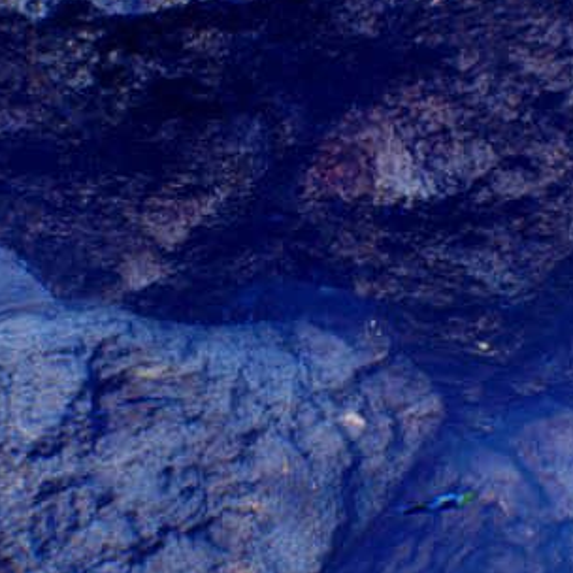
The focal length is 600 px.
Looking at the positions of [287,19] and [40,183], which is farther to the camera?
[40,183]

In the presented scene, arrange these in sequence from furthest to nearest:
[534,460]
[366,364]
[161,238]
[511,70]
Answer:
[534,460]
[366,364]
[161,238]
[511,70]

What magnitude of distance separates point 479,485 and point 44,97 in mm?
5710

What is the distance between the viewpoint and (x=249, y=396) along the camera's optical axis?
5.07m

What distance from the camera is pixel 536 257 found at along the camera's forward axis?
169 inches

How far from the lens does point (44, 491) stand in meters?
4.26

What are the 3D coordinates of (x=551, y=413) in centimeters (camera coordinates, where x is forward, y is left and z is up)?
(734, -296, -135)

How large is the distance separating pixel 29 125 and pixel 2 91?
271mm

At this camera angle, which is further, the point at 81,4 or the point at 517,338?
the point at 517,338

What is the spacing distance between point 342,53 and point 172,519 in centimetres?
343

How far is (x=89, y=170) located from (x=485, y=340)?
10.8ft

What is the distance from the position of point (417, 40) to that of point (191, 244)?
6.68 feet

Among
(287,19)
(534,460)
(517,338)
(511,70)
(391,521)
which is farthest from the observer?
(534,460)

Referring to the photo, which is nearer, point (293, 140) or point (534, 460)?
point (293, 140)

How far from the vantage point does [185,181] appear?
13.0 ft

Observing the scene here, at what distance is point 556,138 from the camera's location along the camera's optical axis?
12.8 ft

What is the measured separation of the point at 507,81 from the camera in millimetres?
3805

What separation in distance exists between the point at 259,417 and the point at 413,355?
1569 mm

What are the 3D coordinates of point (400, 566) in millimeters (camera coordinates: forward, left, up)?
(6395, -1065, -2594)

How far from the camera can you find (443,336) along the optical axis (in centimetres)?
506

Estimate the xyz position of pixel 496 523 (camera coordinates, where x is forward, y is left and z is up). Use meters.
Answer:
(6.99, -2.18, -2.39)

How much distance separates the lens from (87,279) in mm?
4819

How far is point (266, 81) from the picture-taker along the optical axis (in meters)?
3.68
